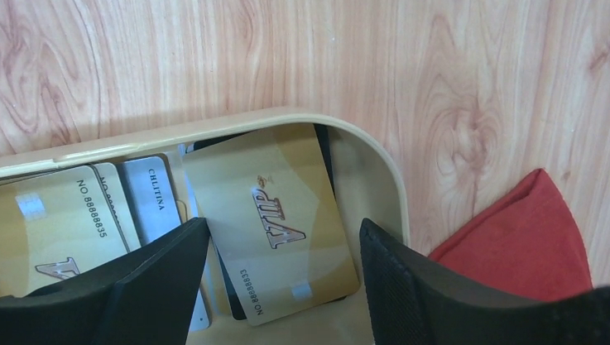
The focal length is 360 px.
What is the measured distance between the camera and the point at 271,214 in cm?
14.9

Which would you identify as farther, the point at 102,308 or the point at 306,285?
the point at 306,285

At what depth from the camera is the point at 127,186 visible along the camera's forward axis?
13.8 cm

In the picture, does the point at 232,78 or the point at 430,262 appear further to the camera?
the point at 232,78

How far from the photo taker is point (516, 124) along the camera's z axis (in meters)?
0.17

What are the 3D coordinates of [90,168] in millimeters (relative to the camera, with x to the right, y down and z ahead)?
(-81, -2, 131)

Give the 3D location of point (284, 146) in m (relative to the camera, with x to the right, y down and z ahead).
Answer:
(-0.008, -0.010, 0.142)

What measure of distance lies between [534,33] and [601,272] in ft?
0.46

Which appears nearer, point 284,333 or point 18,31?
point 18,31

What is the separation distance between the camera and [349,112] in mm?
157

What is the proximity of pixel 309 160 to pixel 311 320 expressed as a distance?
7.5 cm

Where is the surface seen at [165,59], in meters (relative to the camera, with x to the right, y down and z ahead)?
(-0.055, -0.045, 0.141)

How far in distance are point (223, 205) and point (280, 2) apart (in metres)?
0.08

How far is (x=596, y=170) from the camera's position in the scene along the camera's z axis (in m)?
0.18

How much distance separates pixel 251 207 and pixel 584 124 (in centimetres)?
16.5

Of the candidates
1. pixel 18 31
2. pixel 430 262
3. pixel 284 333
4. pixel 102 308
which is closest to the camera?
pixel 102 308

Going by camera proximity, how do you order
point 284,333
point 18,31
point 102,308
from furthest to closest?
point 284,333 → point 18,31 → point 102,308

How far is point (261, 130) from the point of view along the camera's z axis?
0.14 meters

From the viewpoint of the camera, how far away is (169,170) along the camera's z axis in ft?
0.46

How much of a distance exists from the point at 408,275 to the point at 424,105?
97 millimetres

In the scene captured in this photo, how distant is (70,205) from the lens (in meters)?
0.13

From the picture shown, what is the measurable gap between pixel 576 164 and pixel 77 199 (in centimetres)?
22.9

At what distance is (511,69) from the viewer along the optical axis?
163 mm
